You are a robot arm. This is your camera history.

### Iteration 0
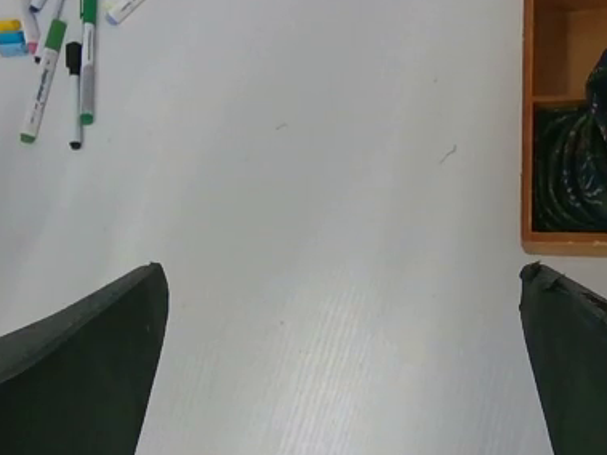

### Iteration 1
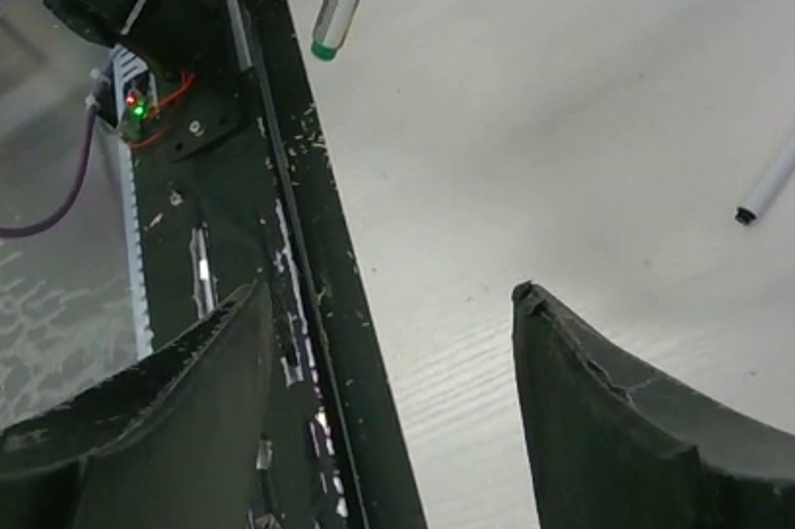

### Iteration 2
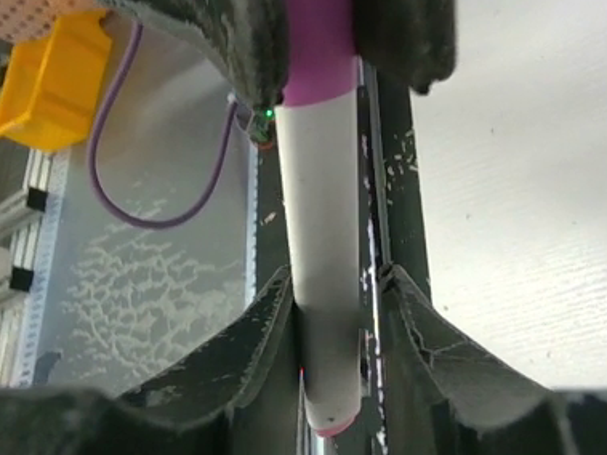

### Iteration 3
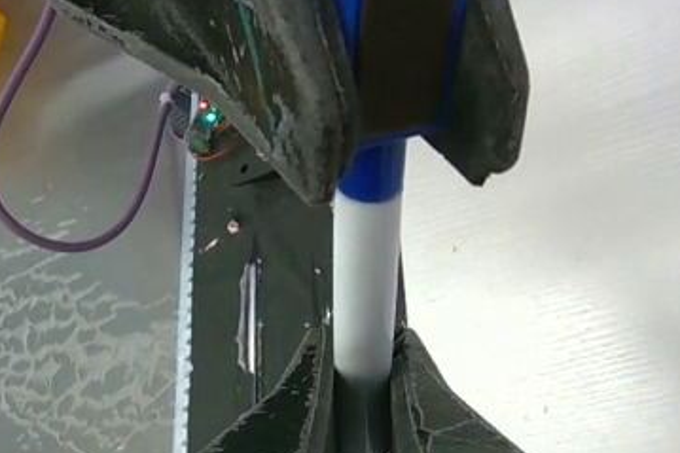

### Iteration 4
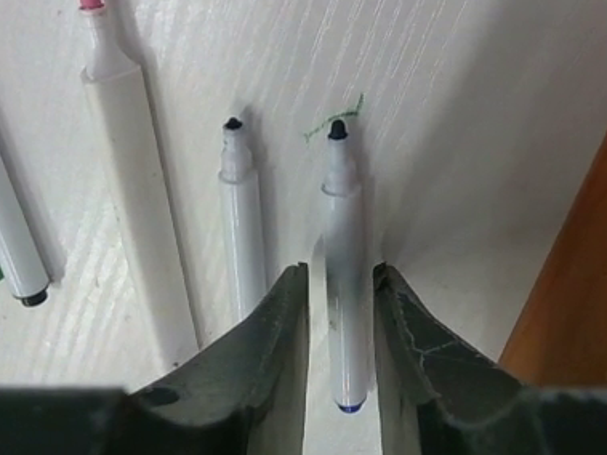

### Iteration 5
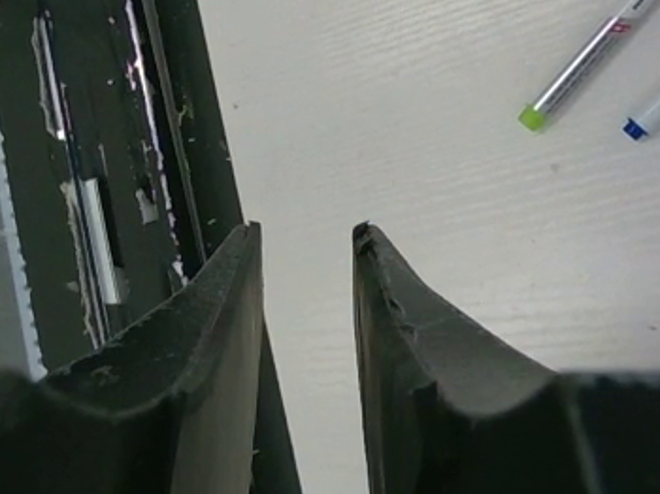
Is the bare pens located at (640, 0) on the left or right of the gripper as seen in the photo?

right

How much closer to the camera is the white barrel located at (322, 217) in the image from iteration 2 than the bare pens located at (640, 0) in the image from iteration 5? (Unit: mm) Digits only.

167

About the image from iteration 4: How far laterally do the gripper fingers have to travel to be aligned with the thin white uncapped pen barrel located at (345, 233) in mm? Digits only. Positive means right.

+1

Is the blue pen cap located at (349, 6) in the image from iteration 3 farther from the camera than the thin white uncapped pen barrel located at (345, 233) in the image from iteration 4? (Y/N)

N

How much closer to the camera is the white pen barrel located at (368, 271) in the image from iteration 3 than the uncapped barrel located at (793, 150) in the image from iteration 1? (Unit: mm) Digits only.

256

